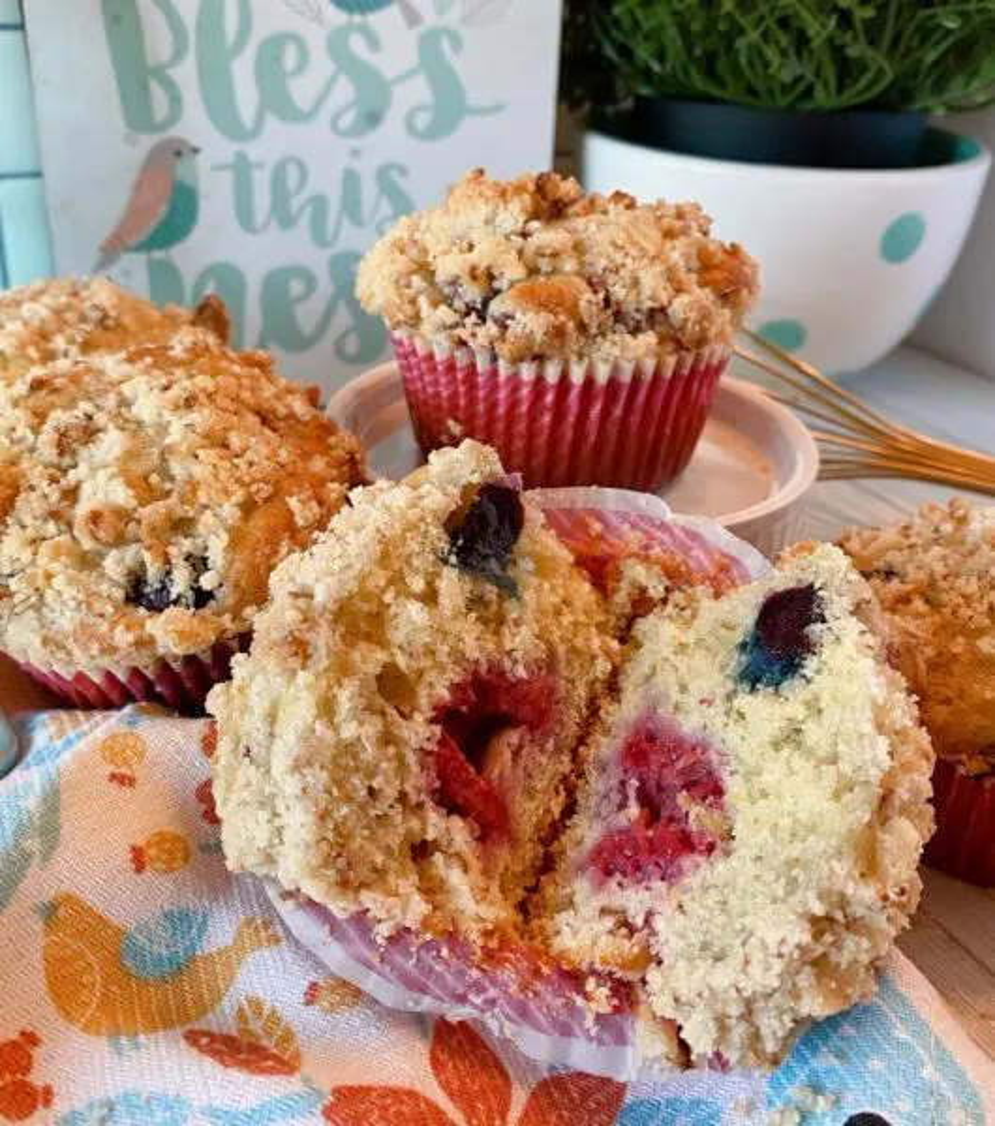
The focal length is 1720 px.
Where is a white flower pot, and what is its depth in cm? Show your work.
Position in the image: (823, 237)
Edge pixels: (582, 173), (950, 267)
Span in the image = √((950 - 582)² + (267 - 173)²) = 380 px
True span ≈ 11.1 cm
Depth = focal length · true span / span in the image = 1720 · 11.1 / 380 = 50.2 cm
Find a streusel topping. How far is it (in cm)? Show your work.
Position in the image: (558, 274)
Edge pixels: (363, 263), (753, 282)
Span in the image = √((753 - 363)² + (282 - 263)²) = 390 px
True span ≈ 8.5 cm
Depth = focal length · true span / span in the image = 1720 · 8.5 / 390 = 37.5 cm
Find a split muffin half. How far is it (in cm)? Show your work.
Position in the image: (415, 702)
Edge pixels: (344, 912), (494, 455)
Span in the image = √((494 - 344)² + (912 - 455)²) = 481 px
True span ≈ 7.8 cm
Depth = focal length · true span / span in the image = 1720 · 7.8 / 481 = 27.9 cm
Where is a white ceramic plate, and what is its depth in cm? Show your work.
Position in the image: (716, 481)
Edge pixels: (329, 410), (813, 477)
Span in the image = √((813 - 329)² + (477 - 410)²) = 489 px
True span ≈ 12.4 cm
Depth = focal length · true span / span in the image = 1720 · 12.4 / 489 = 43.6 cm
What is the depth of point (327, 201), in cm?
47.0
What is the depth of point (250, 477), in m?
0.324
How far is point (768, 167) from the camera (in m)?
0.486
